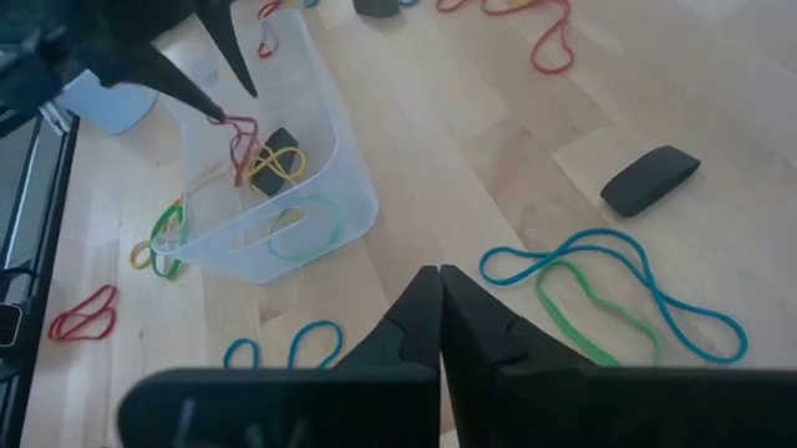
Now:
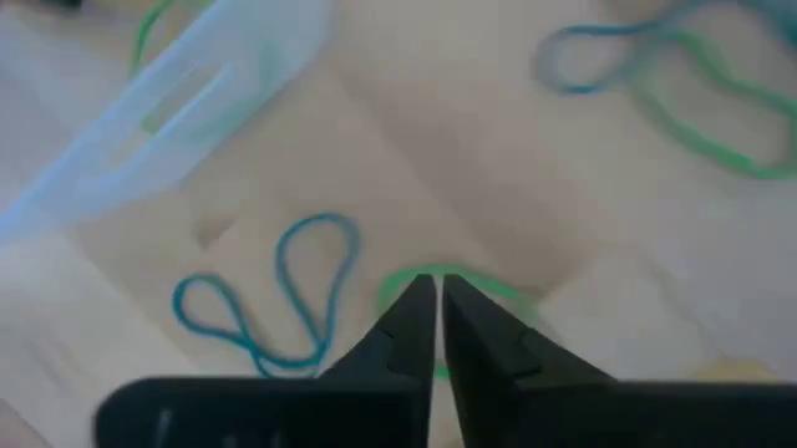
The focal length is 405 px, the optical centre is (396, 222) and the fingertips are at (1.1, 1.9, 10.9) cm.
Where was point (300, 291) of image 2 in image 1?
[296, 366]
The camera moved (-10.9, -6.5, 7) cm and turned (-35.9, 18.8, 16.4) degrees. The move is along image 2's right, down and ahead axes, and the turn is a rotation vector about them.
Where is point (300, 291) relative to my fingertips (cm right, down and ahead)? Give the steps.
Match in image 1: (296, 366)
Lens distortion: small
Without the rotation = (296, 366) rotated by (35.9, -18.8, -16.4) degrees = (156, 152)
Parallax in x = 156 - 300 = -144 px
Pixels from centre = 156 - 396 = -240 px
Depth = (focal length * move right - pixels from centre * move ahead) / parallax = (405 * (-10.9) - (-240) * 7) / (-144) = (-4414.5 - (-1680)) / (-144) = -2734.5 / (-144) = 19.0 cm
Right of the camera = (x - centre x) * depth / focal length = (300 - 396) * 19.0 / 405 = -4.5 cm
Down from the camera = (y - centre y) * depth / focal length = (291 - 222) * 19.0 / 405 = 3.2 cm
Offset = (right, down, depth) - fingertips = (-4.5, 3.2, 19.0) - (1.1, 1.9, 10.9) = (-5.6, 1.3, 8.1) cm
If I closed now, would that point be between the fingertips? no
